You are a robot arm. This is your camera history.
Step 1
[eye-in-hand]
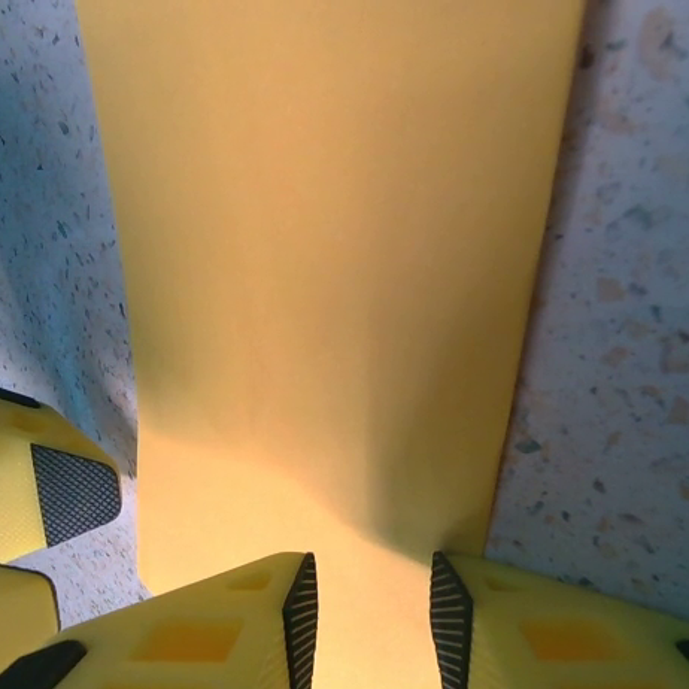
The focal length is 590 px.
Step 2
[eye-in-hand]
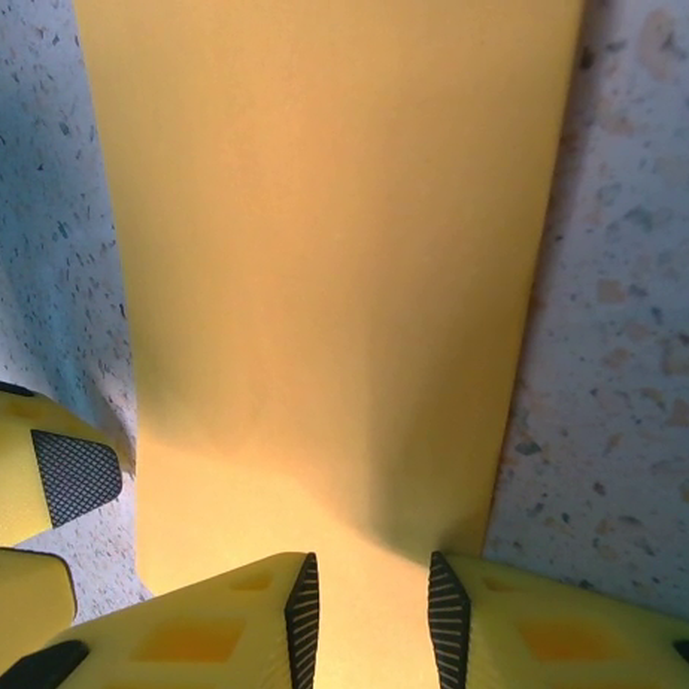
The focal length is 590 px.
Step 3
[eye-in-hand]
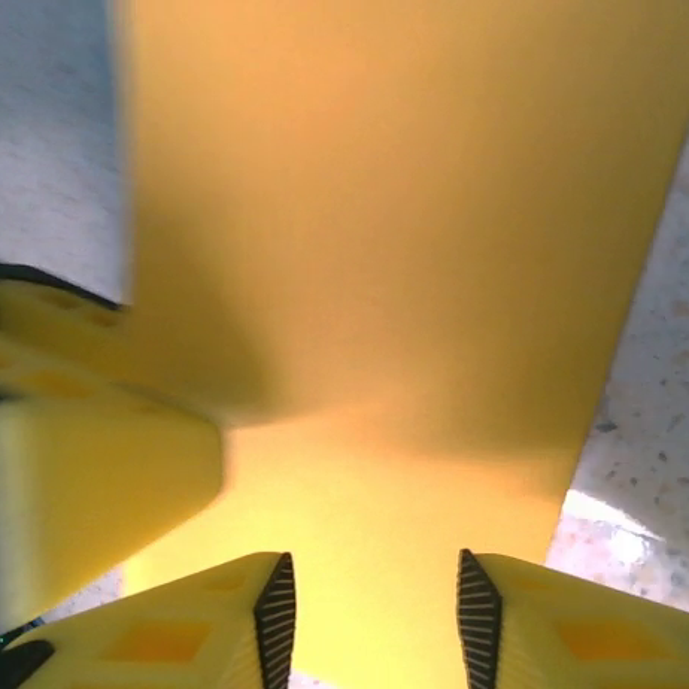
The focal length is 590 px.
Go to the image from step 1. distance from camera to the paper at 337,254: 3.4 inches
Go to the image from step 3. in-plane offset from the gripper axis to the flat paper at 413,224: 0.3 inches right, 1.9 inches up
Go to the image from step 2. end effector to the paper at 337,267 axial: 0.7 inches
